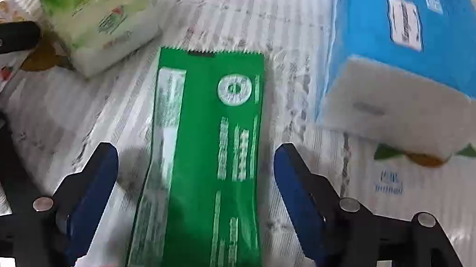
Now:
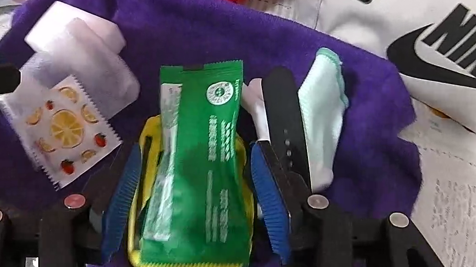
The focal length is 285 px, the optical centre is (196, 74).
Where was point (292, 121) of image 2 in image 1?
out of view
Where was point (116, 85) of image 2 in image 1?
out of view
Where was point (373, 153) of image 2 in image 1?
out of view
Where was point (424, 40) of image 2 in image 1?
out of view
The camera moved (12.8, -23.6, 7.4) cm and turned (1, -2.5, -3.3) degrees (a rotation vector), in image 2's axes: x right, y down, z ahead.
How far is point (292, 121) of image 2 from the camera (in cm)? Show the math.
In image 1: out of view, so can't triangulate
Depth ≈ 15.0 cm
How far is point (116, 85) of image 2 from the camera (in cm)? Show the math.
In image 1: out of view, so can't triangulate
Depth ≈ 20.2 cm
